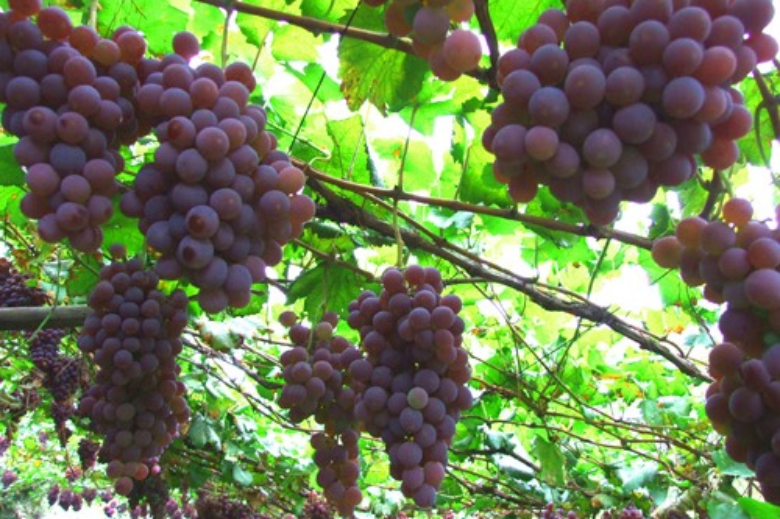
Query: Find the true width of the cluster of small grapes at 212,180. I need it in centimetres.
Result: 12.3
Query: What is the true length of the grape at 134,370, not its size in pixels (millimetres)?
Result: 221
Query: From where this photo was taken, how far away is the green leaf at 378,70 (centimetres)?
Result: 86.4
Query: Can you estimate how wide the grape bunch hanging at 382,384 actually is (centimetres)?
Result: 16.7
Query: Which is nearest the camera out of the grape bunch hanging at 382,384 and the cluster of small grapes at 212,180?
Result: cluster of small grapes
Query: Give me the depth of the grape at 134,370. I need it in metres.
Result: 0.956
